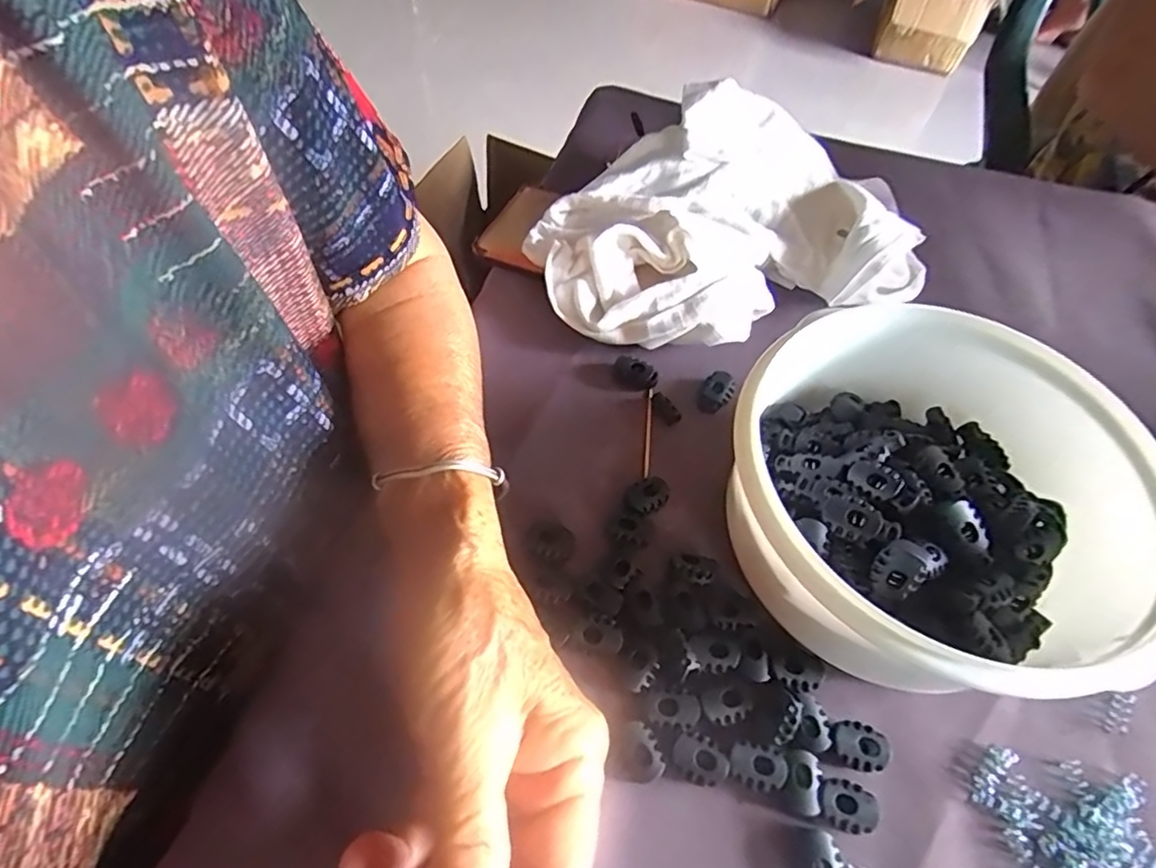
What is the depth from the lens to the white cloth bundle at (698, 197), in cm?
37.1
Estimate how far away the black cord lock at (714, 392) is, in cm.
32.8
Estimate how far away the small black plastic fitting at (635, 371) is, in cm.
33.7
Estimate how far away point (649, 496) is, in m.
0.290
